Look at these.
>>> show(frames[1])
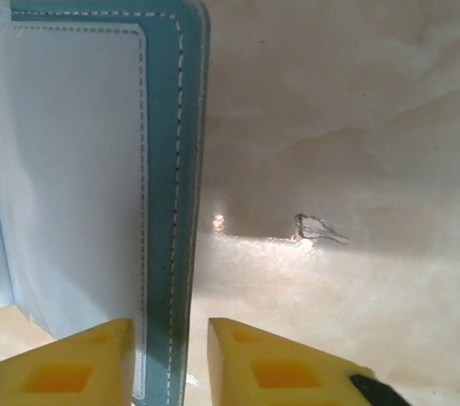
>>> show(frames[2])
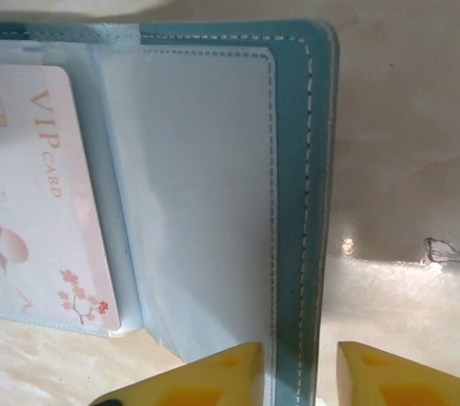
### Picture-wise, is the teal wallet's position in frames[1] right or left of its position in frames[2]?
left

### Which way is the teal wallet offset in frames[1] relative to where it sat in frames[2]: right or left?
left

